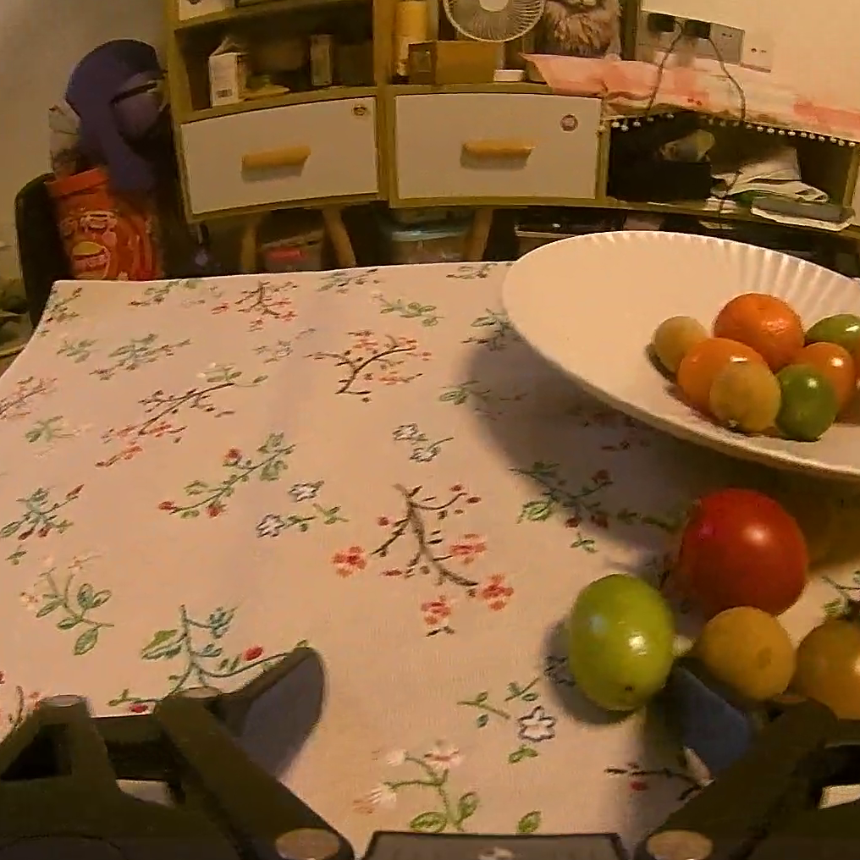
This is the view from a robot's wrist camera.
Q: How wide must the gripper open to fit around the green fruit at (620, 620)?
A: Approximately 2.5 centimetres.
